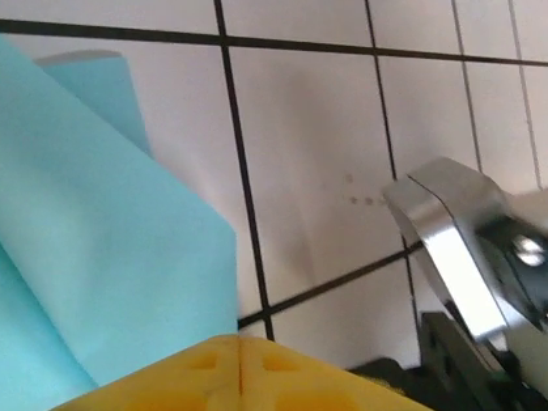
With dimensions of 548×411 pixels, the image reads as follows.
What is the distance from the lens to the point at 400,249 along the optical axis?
0.854 ft

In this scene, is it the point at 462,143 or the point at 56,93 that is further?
the point at 462,143

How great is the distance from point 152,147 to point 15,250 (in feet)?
0.18

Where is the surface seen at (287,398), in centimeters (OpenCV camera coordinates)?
(0.2, 2.6, 7.3)

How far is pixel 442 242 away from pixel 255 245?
7.4cm

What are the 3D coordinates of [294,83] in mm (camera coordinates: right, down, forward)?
(8, -50, 211)

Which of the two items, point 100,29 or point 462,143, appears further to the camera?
point 462,143

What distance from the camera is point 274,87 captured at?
0.662ft

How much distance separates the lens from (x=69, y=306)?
5.26 inches

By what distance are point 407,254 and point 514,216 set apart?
0.14 m

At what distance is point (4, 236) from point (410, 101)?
0.22 metres

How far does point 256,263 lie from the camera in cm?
19.0

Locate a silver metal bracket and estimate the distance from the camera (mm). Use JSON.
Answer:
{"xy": [464, 253], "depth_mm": 133}

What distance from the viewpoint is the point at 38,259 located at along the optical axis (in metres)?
0.13

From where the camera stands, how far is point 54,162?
0.13 meters

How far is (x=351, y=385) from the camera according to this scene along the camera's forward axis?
76mm

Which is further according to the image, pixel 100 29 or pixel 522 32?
pixel 522 32

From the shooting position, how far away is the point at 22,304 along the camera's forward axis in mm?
129
